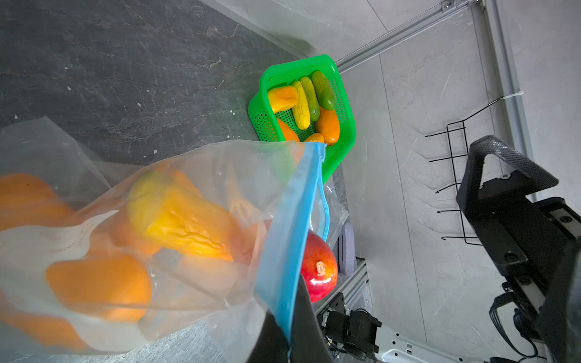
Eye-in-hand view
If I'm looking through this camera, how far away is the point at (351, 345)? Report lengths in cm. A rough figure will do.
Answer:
47
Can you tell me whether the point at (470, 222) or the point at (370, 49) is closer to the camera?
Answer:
point at (470, 222)
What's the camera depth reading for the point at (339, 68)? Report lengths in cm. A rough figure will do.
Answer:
82
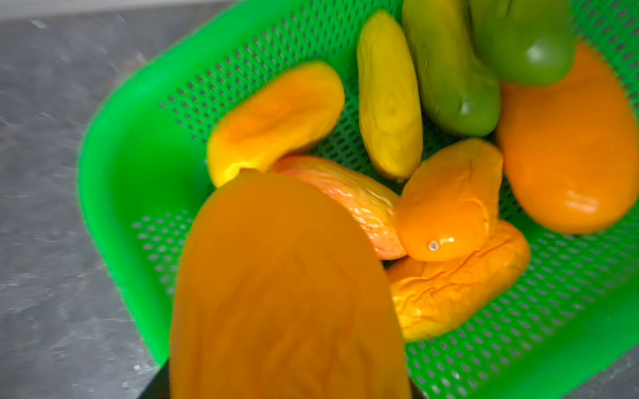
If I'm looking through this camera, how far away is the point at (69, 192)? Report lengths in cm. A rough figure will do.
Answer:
26
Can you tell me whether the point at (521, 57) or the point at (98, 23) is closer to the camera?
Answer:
point at (521, 57)
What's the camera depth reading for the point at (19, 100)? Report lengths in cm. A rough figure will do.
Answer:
26
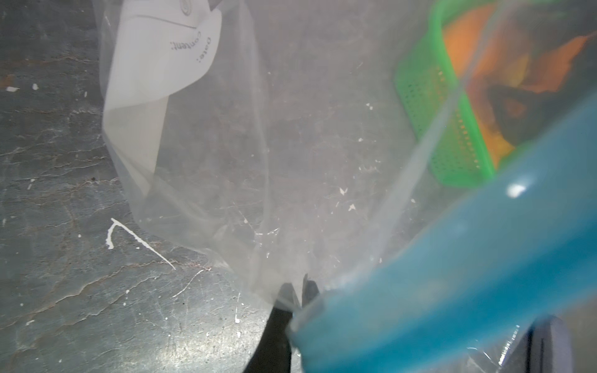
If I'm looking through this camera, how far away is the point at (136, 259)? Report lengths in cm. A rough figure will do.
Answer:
19
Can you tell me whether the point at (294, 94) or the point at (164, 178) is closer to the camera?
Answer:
point at (164, 178)
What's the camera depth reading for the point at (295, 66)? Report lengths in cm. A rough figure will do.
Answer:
27
